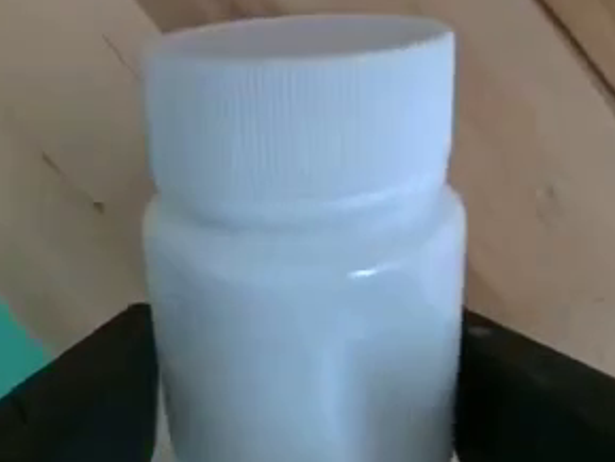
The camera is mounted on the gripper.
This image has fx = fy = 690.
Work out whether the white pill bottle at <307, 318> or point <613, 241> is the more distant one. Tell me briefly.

My answer is point <613, 241>.

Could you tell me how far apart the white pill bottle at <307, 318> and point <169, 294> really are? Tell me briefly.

Just about 1.8 centimeters.

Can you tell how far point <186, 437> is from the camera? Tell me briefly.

Point <186, 437> sits about 9.3 centimeters away.

